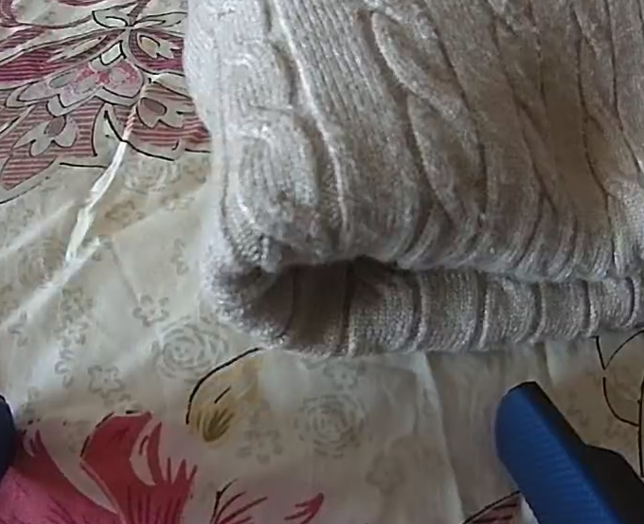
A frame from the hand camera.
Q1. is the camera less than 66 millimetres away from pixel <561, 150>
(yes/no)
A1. No.

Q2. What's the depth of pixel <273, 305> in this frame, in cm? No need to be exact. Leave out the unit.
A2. 10

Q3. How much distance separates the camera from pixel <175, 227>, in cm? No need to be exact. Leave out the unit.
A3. 13

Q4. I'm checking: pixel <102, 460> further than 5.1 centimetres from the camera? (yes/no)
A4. Yes.

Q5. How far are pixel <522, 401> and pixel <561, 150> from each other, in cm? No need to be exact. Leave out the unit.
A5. 5

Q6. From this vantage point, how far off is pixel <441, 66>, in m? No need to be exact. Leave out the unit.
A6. 0.10

